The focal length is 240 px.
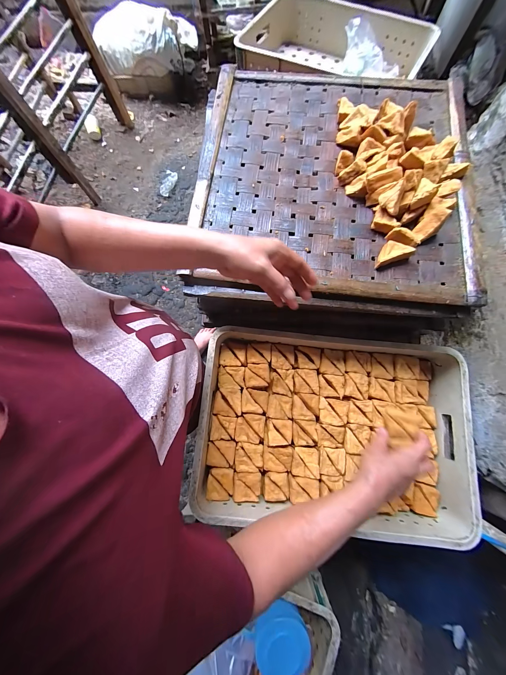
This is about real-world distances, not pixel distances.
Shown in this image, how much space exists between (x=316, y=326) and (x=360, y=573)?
3.106 feet

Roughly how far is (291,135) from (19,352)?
65.9cm

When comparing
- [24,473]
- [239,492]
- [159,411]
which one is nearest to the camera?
[24,473]

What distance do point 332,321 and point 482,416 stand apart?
15.36 inches

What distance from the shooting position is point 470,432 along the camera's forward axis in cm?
52.6

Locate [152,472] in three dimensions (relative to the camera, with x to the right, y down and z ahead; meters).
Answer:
(-0.094, 0.126, 0.222)

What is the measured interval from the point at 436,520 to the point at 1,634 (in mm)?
751

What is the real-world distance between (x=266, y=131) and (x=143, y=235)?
0.463 metres

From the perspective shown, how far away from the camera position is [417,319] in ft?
1.823

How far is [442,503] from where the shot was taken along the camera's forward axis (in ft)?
1.849

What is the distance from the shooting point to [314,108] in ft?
1.800

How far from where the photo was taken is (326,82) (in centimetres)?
56.0

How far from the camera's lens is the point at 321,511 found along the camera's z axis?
359 mm

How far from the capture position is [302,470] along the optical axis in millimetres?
555

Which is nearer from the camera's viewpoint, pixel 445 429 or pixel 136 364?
pixel 136 364

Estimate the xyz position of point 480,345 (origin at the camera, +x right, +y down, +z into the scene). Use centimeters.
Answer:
(54.2, 1.9, 56.4)

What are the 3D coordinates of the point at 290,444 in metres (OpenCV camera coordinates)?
(0.092, 0.260, 0.577)

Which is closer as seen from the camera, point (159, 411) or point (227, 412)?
point (159, 411)

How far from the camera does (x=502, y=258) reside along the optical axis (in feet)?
1.905

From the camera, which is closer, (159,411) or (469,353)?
(159,411)

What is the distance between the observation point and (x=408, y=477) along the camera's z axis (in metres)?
0.387

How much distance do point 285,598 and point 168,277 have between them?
144.4cm

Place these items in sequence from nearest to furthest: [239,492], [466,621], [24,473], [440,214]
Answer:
1. [24,473]
2. [440,214]
3. [239,492]
4. [466,621]
